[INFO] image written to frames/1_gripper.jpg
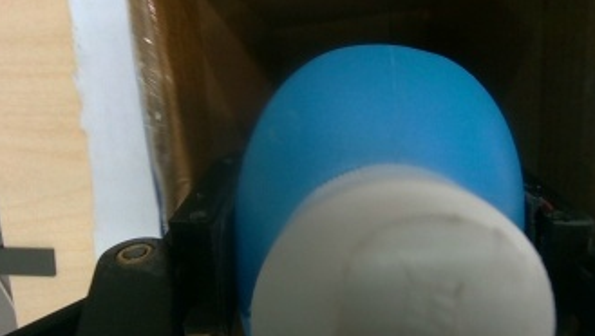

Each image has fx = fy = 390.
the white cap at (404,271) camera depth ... 0.05 m
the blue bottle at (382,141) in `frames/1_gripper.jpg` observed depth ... 0.07 m
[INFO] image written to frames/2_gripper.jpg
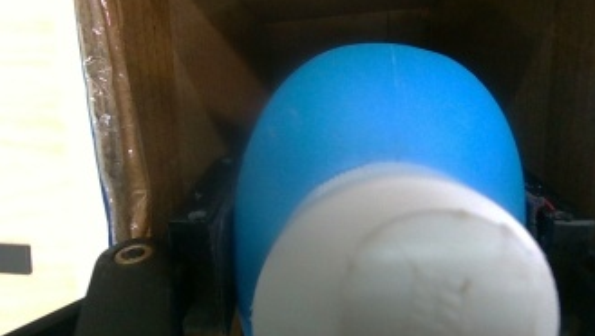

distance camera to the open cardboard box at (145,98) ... 0.08 m
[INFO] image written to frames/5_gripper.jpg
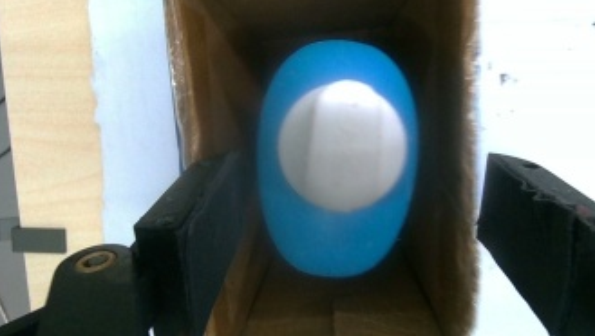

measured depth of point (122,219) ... 0.33 m
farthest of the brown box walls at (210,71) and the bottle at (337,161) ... the brown box walls
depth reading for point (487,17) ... 0.27 m
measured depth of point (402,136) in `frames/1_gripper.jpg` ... 0.07 m
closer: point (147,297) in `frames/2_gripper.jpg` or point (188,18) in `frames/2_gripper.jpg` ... point (147,297) in `frames/2_gripper.jpg`
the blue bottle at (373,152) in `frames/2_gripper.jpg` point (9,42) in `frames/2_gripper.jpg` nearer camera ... the blue bottle at (373,152) in `frames/2_gripper.jpg`
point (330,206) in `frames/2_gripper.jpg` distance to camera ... 0.06 m
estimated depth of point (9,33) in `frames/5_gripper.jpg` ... 0.32 m
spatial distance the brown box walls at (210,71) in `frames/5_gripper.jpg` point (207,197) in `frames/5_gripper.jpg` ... 0.09 m
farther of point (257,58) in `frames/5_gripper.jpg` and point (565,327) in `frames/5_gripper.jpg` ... point (257,58) in `frames/5_gripper.jpg`
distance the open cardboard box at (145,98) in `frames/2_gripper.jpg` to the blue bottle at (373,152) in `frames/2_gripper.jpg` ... 0.05 m
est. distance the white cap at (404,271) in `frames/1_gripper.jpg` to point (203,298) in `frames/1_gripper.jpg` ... 0.04 m
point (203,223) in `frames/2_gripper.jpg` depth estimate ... 0.07 m
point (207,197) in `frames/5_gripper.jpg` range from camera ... 0.08 m
